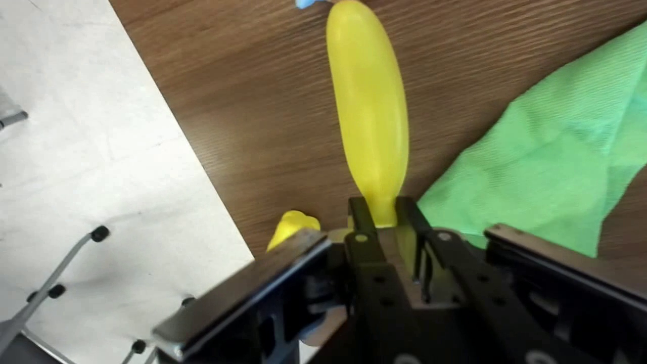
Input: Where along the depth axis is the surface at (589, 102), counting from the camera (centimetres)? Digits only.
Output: 25.0
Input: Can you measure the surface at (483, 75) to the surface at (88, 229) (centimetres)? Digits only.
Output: 170.1
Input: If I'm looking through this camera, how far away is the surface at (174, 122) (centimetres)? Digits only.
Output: 122.5
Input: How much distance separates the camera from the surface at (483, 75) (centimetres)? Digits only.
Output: 28.6
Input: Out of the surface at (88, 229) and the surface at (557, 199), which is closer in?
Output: surface at (557, 199)
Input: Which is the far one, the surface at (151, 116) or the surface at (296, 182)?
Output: surface at (151, 116)
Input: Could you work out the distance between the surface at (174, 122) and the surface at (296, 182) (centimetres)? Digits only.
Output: 99.5
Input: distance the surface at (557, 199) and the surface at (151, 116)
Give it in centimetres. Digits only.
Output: 122.8
